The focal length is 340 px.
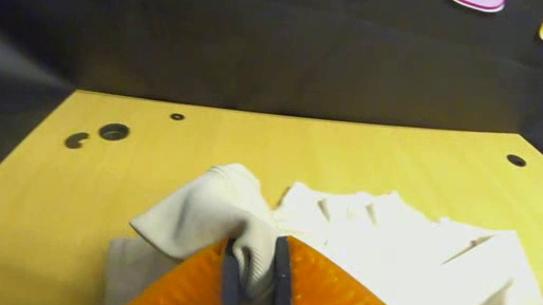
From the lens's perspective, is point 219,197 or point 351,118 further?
point 351,118

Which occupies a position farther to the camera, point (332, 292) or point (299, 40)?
point (299, 40)

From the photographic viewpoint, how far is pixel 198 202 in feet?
0.507

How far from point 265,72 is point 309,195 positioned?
25.2cm

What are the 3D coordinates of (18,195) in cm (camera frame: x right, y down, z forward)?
(-32.5, 8.2, 35.1)

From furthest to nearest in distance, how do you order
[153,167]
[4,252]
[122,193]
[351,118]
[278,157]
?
[351,118], [278,157], [153,167], [122,193], [4,252]

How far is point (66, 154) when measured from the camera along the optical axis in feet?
1.453

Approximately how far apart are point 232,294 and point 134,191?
35.5 cm

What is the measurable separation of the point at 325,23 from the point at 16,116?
635mm

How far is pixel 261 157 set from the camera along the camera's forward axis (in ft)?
1.735

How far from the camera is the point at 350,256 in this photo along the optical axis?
14.44 inches

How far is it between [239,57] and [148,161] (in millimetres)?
241

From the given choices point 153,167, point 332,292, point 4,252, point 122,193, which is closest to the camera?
point 332,292

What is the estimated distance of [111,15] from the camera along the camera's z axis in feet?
1.490

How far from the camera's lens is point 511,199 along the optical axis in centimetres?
49.6

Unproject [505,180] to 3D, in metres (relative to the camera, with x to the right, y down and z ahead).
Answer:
(0.452, 0.086, 0.546)

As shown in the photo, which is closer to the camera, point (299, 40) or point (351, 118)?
point (299, 40)

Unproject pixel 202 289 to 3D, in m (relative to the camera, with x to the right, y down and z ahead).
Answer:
(-0.022, 0.054, 0.104)

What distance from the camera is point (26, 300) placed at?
240 mm

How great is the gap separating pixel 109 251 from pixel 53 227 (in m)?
0.083

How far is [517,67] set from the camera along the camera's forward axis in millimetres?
563

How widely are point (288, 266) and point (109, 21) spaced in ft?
1.705

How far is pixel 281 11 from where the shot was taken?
0.464m
